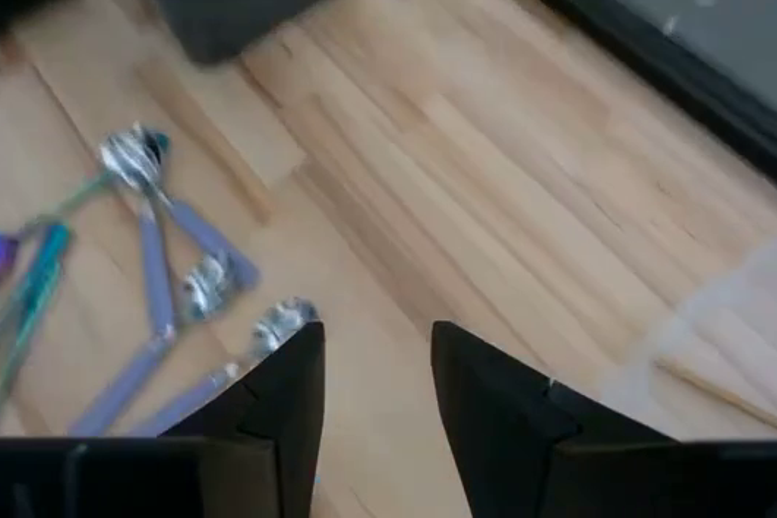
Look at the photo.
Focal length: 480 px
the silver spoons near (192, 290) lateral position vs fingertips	0.115 m left
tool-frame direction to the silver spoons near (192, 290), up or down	down
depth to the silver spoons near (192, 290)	0.334 m
